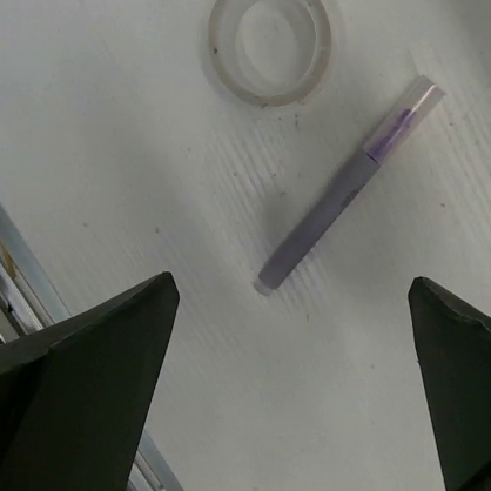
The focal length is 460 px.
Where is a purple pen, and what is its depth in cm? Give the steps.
Pixel: (341, 199)
Opposite edges: (260, 290), (432, 82)
Apparent size = sqrt((432 - 260)^2 + (290 - 82)^2) = 270 px
Actual size ≈ 12.1 cm
Depth = focal length * actual size / apparent size = 460 * 12.1 / 270 = 20.6 cm
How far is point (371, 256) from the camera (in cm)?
21.1
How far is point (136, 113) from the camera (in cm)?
20.8
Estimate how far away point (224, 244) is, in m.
0.219
